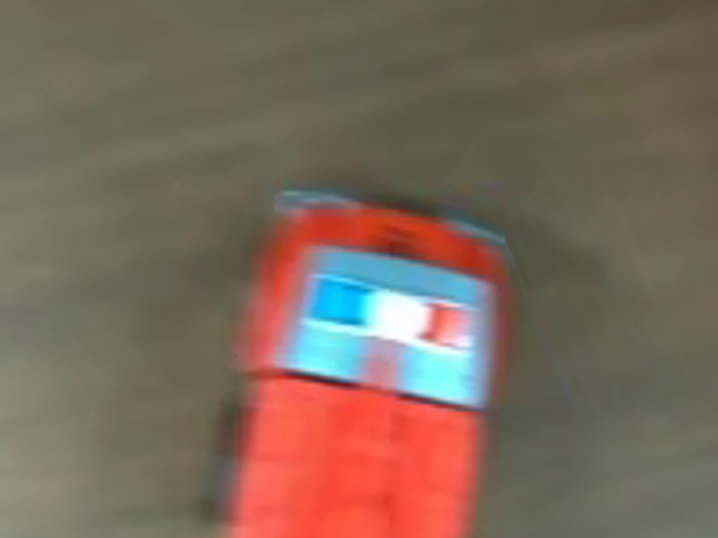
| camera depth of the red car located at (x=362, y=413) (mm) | 245 |
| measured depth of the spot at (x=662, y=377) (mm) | 323 |
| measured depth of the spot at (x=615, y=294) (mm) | 325 |
